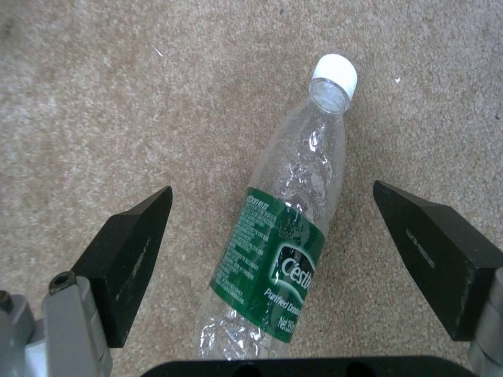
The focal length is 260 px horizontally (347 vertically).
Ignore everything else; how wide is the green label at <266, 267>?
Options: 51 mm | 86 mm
51 mm
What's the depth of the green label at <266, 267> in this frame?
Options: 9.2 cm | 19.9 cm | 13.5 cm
13.5 cm
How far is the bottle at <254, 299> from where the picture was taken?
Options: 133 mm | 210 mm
133 mm
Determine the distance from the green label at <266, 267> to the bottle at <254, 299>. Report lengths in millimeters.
14 mm
